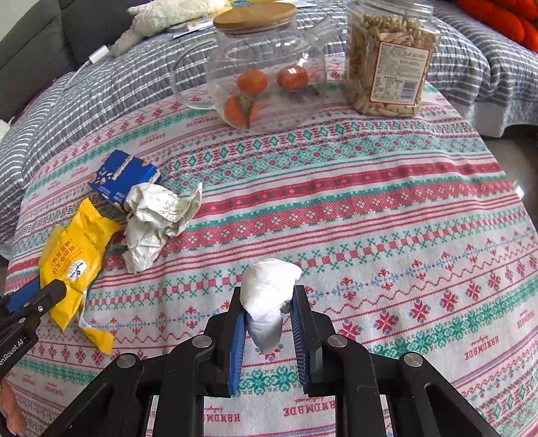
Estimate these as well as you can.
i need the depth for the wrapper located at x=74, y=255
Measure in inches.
Looks like 7.2 in.
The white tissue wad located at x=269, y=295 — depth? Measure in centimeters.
It's about 10.0 cm away.
